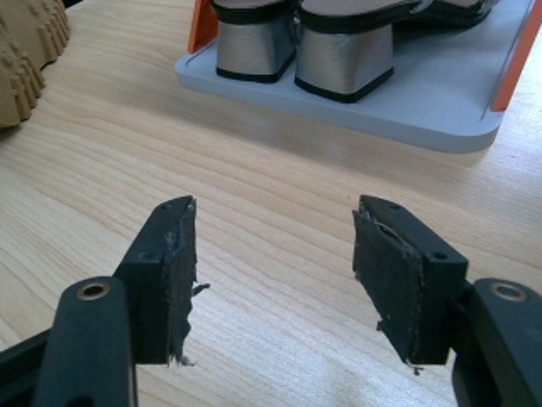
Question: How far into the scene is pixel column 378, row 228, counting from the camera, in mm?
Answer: 90

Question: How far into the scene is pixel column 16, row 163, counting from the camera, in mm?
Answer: 252

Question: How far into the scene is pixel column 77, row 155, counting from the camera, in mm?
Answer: 251

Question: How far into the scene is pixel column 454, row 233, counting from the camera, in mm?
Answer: 179

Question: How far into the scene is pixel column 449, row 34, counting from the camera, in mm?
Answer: 291

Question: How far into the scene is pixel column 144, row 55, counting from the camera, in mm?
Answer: 350

